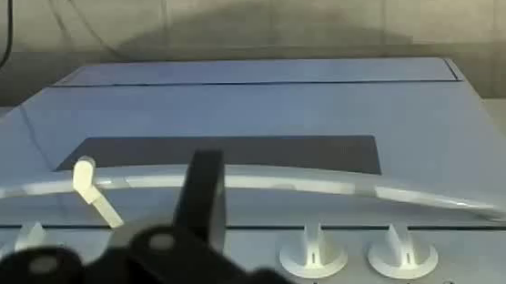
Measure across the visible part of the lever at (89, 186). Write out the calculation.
Physical size ≈ 7.1 cm
Opposite edges: (77, 160), (107, 225)
Apparent size = √((107 − 77)² + (225 − 160)²) = 72 px
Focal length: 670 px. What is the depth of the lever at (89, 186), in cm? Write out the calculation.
Depth = focal length × physical size ÷ apparent size = 670 × 7.1 ÷ 72 = 66.1 cm
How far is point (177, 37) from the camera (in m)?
1.420
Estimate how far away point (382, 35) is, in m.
1.381
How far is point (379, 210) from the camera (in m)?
0.660
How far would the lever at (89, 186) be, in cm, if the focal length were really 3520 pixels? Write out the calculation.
Depth = focal length × physical size ÷ apparent size = 3520 × 7.1 ÷ 72 = 347.1 cm
